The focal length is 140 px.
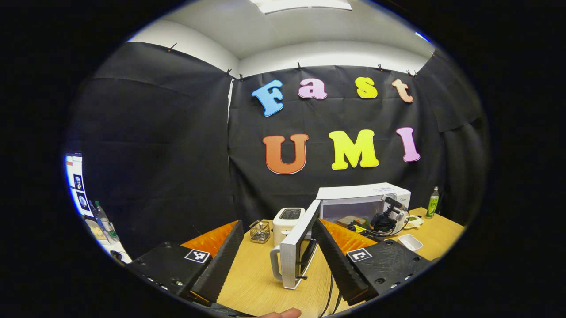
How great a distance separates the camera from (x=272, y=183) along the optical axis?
3.126 ft

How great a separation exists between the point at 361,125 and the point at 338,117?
0.177 metres

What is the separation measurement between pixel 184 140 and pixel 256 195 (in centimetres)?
64.0

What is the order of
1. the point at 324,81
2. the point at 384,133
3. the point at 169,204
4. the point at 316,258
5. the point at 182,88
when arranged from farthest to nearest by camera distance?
the point at 324,81 → the point at 384,133 → the point at 182,88 → the point at 169,204 → the point at 316,258

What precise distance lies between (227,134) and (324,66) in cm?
107.6

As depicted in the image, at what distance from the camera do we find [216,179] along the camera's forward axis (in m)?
0.866

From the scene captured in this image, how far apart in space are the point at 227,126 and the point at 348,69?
3.854 feet

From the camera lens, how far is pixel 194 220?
0.670 m

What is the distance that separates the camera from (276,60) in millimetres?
1152

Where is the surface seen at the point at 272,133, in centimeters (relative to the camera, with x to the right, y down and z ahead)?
(-6.3, -23.0, 100.3)

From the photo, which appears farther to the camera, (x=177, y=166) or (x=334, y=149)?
(x=334, y=149)

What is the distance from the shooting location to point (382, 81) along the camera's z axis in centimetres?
79.7

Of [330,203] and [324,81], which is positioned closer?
[330,203]

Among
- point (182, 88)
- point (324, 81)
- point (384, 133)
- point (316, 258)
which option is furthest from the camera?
point (324, 81)

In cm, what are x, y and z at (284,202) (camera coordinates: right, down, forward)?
(2.5, 31.5, 92.3)

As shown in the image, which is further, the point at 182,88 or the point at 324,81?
the point at 324,81

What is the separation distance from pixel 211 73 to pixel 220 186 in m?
1.020

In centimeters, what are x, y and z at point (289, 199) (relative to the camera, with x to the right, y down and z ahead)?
(6.0, 29.2, 91.8)

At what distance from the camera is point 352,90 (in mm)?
882

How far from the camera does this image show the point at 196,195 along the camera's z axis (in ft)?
2.370

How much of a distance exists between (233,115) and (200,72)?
509 mm

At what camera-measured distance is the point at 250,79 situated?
3.567ft

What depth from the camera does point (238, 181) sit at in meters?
0.992
